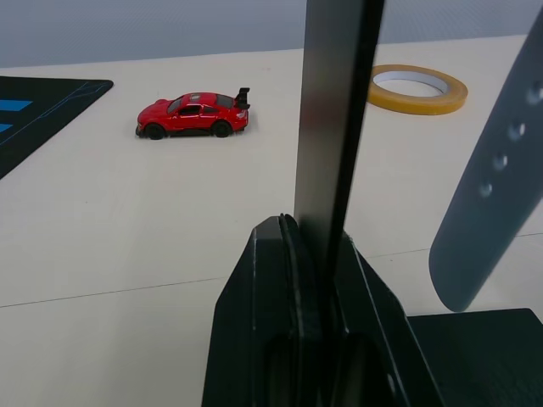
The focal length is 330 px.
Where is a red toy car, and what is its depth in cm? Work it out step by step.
Location: (197, 114)
Edges: (137, 122), (247, 110)
Span in pixels = √((247 - 137)² + (122 - 110)²) = 111 px
Physical span ≈ 10.0 cm
Distance = focal length · physical span / span in pixels = 330 · 10.0 / 111 = 29.7 cm
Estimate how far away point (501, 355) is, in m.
0.133
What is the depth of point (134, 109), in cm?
35.0
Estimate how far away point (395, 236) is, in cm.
19.8
